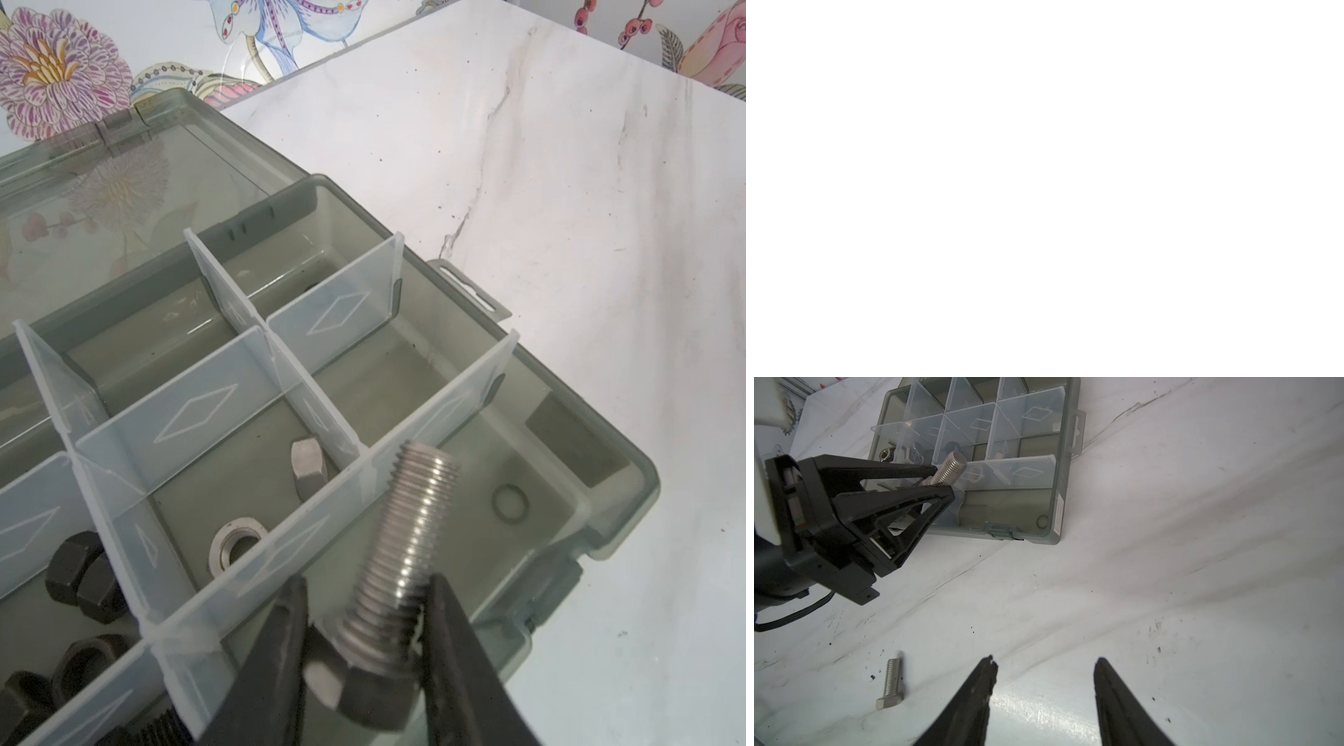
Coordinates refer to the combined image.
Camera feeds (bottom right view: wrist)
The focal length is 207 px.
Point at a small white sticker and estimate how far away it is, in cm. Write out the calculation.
Location: (1059, 505)
Endpoints: (1056, 533), (1061, 496)
Span in the image = √((1061 - 1056)² + (533 - 496)²) = 37 px
Real span ≈ 3.3 cm
Distance = focal length · real span / span in the image = 207 · 3.3 / 37 = 18.5 cm
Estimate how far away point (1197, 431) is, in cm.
19.5
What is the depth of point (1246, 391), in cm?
18.6
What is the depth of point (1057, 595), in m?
0.215
